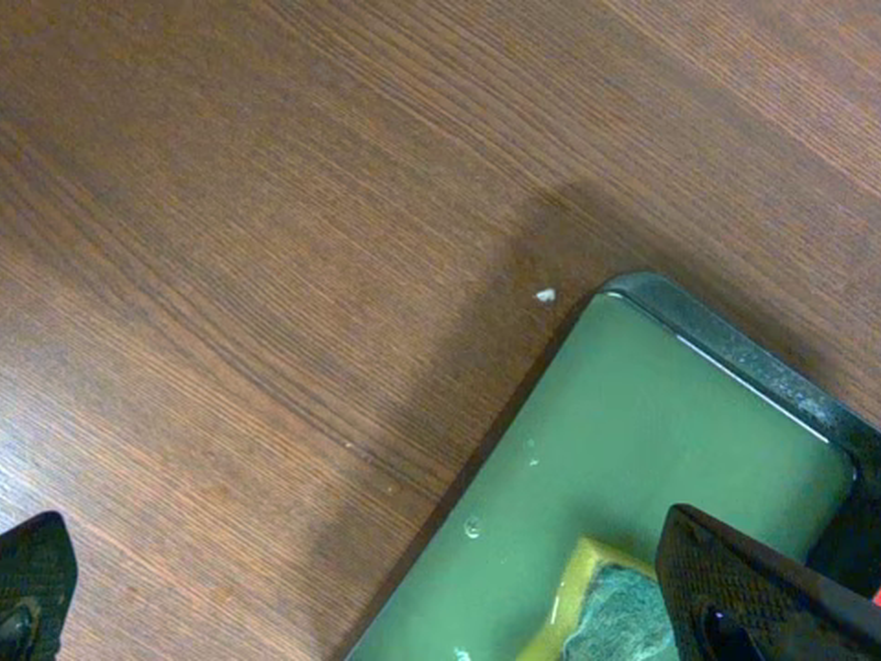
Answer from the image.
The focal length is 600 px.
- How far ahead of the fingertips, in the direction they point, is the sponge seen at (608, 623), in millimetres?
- 122 mm
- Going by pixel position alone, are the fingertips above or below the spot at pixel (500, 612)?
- above
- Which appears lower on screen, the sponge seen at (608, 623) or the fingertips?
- the sponge seen at (608, 623)
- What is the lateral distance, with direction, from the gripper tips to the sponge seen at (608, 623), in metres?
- 0.114 m right
